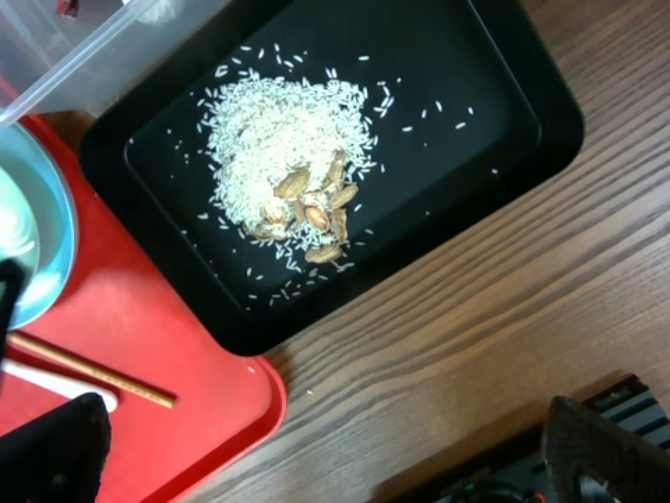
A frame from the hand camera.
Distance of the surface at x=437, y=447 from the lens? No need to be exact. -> About 38 centimeters
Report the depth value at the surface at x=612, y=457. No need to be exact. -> About 7 centimeters
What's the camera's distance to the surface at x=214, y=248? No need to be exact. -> About 34 centimeters
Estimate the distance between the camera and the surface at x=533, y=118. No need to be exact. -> About 29 centimeters
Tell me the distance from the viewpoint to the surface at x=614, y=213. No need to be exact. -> About 31 centimeters
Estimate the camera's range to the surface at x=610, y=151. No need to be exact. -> About 30 centimeters
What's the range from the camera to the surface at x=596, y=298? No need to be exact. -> About 33 centimeters
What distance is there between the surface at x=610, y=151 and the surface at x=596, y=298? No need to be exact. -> About 10 centimeters
